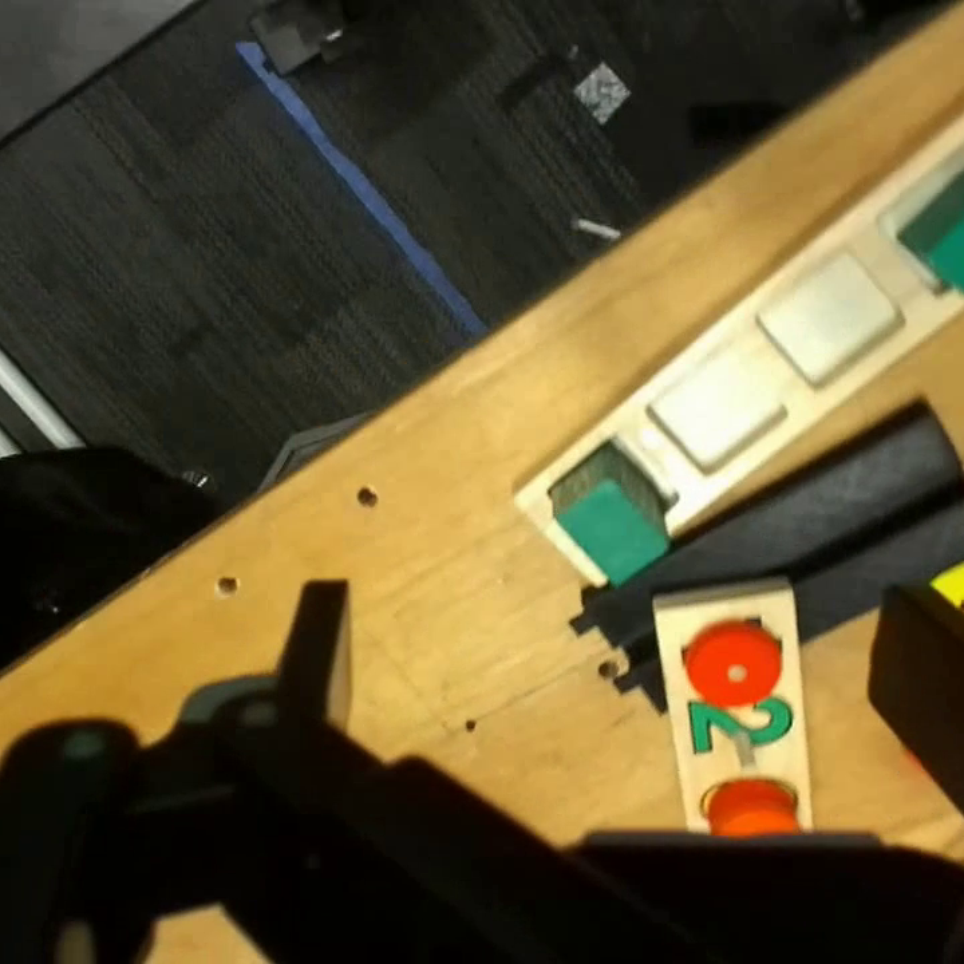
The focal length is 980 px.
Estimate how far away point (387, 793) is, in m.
0.09
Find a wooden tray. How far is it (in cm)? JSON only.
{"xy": [769, 358], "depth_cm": 36.4}
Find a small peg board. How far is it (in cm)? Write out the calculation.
Location: (782, 767)
Edge pixels: (669, 717), (802, 702)
Apparent span = √((802 − 669)² + (717 − 702)²) = 134 px
True span ≈ 5.4 cm
Distance from the camera = focal length × true span ÷ apparent span = 980 × 5.4 ÷ 134 = 39.5 cm
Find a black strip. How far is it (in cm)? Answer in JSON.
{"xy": [818, 524], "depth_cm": 38.3}
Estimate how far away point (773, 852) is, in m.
0.09
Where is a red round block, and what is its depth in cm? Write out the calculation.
Location: (734, 664)
Edge pixels: (685, 672), (782, 655)
Apparent span = √((782 − 685)² + (672 − 655)²) = 98 px
True span ≈ 3.7 cm
Distance from the camera = focal length × true span ÷ apparent span = 980 × 3.7 ÷ 98 = 37.0 cm
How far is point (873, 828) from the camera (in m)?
0.45
